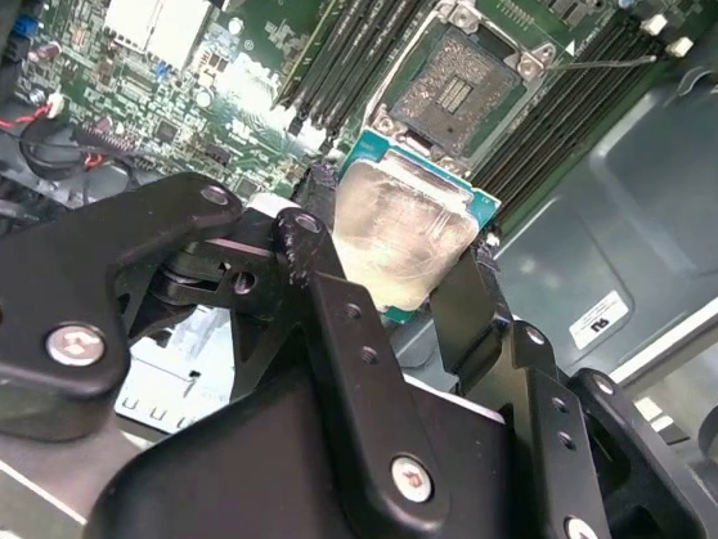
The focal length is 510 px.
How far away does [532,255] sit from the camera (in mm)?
316

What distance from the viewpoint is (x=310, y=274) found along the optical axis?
9.4 centimetres

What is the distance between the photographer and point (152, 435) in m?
0.351

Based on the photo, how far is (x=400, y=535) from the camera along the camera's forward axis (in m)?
0.058

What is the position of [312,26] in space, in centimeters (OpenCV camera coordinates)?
(-2.5, -13.1, 27.1)

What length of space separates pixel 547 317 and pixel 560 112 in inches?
4.68

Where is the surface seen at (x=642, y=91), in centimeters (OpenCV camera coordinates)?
(16.2, -10.2, 28.7)

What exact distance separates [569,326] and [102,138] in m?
0.289

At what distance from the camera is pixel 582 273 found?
0.886 ft

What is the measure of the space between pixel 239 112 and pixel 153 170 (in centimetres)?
7.1

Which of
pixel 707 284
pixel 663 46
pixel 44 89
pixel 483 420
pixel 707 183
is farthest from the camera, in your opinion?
pixel 44 89

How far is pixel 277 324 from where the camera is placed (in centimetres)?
9.8

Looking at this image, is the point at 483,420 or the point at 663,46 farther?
the point at 663,46

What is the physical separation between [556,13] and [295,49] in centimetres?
14.0

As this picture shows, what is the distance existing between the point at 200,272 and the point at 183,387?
24.8 cm

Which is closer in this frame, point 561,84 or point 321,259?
point 321,259

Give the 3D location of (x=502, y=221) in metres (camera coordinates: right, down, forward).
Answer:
(0.094, -0.031, 0.336)

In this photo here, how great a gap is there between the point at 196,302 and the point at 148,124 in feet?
0.800

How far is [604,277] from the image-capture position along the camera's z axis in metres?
0.255

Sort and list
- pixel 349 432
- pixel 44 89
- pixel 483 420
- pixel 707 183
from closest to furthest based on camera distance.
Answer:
pixel 349 432 < pixel 483 420 < pixel 707 183 < pixel 44 89

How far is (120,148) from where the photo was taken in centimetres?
31.2

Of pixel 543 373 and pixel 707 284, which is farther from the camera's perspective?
pixel 707 284

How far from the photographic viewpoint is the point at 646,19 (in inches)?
9.92
